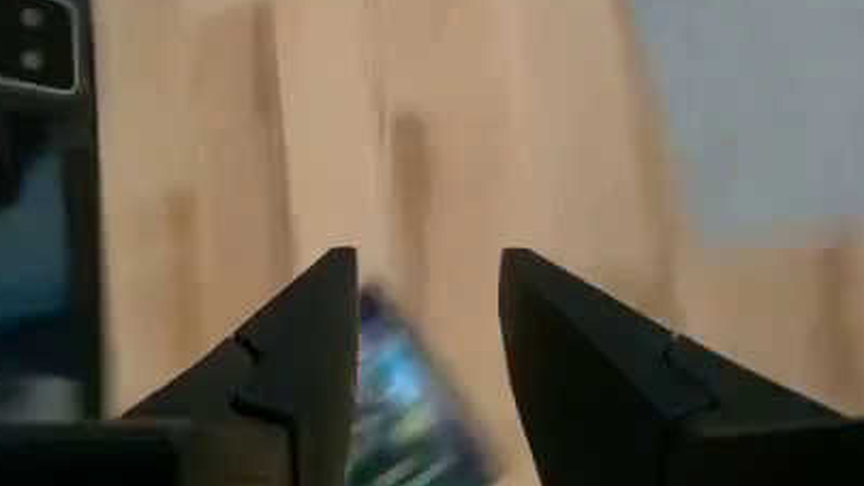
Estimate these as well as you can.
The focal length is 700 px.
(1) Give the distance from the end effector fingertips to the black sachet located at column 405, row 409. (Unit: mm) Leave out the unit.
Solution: 142
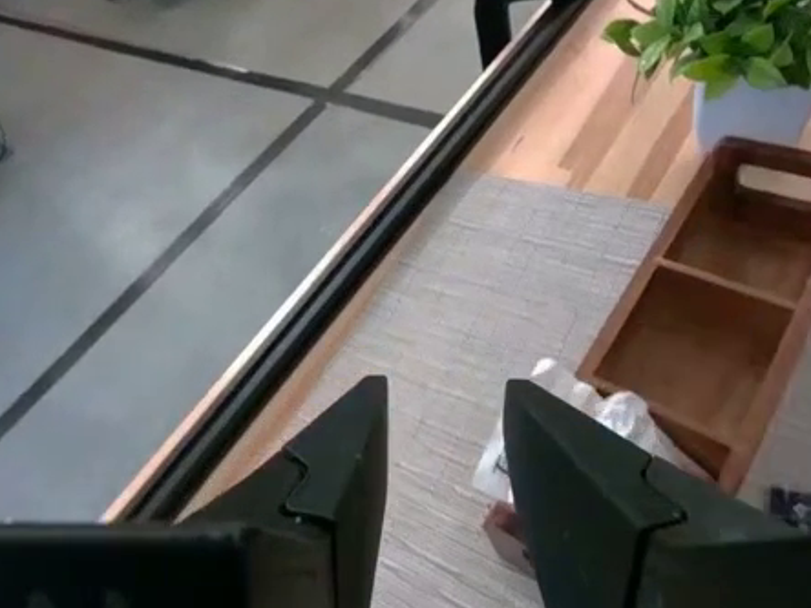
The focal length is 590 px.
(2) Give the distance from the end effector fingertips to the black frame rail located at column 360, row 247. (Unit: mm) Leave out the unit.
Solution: 314
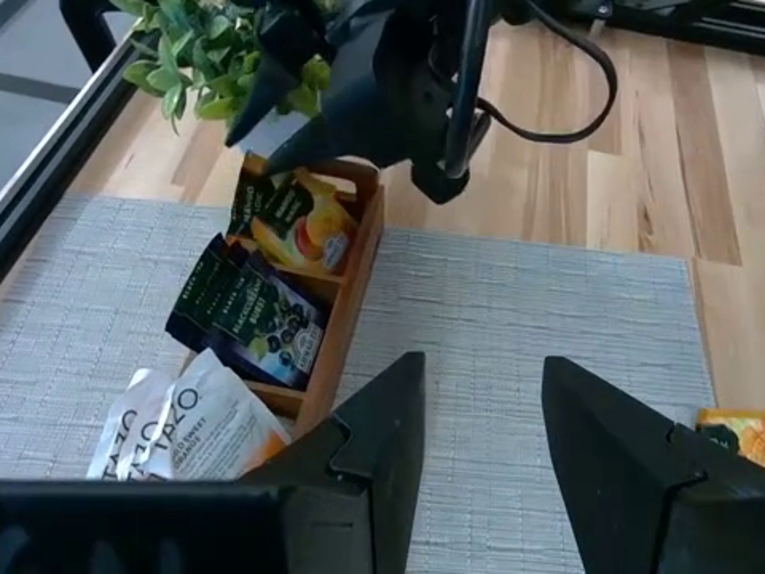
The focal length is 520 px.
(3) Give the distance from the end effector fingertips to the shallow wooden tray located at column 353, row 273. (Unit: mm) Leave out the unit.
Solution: 234
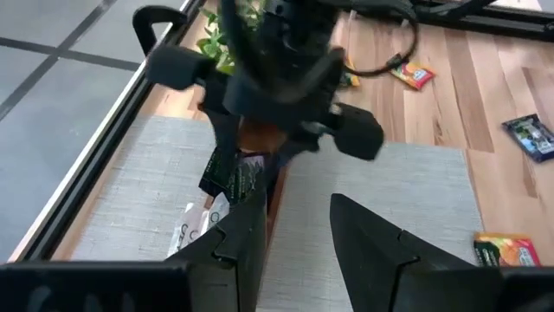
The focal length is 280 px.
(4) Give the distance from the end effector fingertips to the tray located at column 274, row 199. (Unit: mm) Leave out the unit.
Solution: 245
